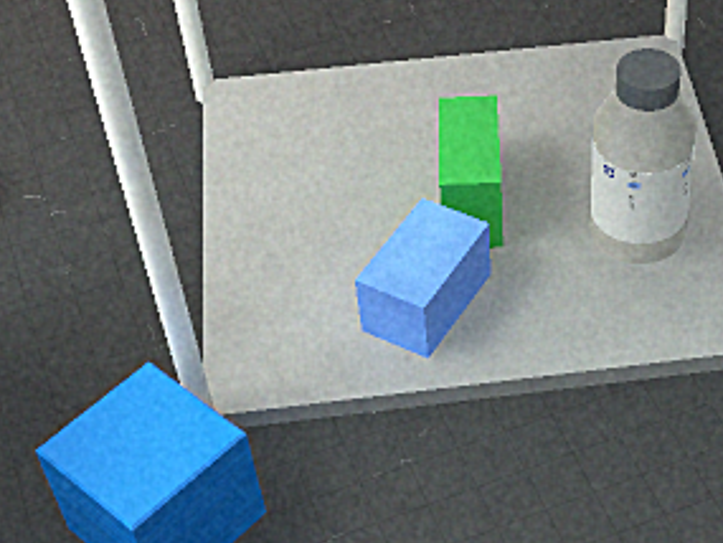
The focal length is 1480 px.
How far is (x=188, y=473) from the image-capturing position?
620 mm

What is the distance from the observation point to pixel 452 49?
2.921 feet

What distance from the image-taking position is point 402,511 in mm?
671

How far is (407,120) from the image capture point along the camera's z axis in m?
0.833

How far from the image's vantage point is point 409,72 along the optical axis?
2.825ft

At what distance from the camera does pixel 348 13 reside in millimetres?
921

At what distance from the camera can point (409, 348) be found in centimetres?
71.8

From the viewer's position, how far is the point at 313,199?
0.796 meters
